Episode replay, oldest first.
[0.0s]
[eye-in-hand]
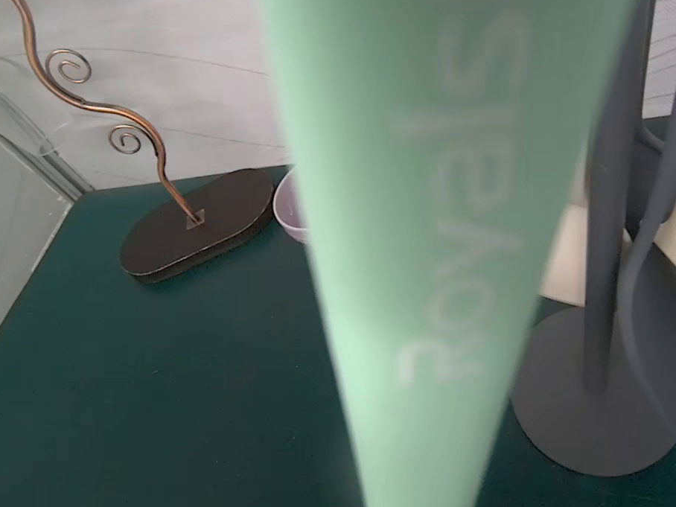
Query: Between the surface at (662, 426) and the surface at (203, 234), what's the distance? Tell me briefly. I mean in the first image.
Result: Just about 551mm.
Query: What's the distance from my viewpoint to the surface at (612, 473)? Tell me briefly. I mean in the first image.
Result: Approximately 347mm.
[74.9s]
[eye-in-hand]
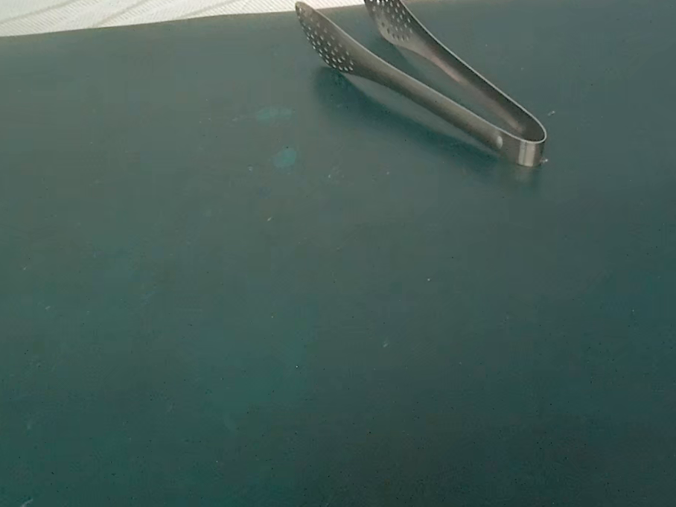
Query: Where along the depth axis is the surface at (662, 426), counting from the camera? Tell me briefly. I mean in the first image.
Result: Approximately 351mm.
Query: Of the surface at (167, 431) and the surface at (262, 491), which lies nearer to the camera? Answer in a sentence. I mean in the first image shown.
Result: The nearer one is the surface at (262, 491).
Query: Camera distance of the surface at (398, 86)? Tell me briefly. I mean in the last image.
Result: Depth: 306mm.
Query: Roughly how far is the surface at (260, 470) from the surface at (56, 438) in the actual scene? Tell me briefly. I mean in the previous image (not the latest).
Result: 266mm or so.
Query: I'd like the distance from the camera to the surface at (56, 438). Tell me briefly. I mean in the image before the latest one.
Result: Somewhere near 592mm.
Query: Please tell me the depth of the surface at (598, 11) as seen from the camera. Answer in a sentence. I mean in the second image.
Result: Its depth is about 360mm.
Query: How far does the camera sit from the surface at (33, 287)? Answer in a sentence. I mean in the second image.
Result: The camera is 259mm from the surface at (33, 287).
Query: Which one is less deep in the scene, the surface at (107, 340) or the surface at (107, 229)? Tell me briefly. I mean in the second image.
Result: The surface at (107, 340), I think.
